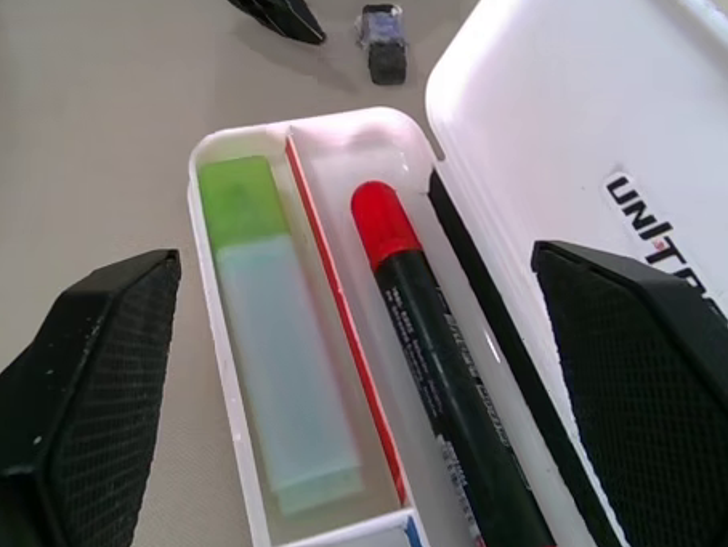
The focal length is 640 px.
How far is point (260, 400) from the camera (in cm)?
17.4
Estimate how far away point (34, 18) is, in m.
0.290
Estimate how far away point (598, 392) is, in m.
0.082
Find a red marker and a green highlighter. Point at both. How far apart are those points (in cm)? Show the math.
Red marker: at (507, 528), depth ≈ 15.3 cm
Green highlighter: at (305, 437), depth ≈ 16.8 cm
Gap in the image plane ≈ 5.2 cm
Depth gap = 16.8 - 15.3 = 1.5 cm
Total distance = √(gap in the image plane² + depth gap²) = √(5.2² + 1.5²) = 5.4 cm
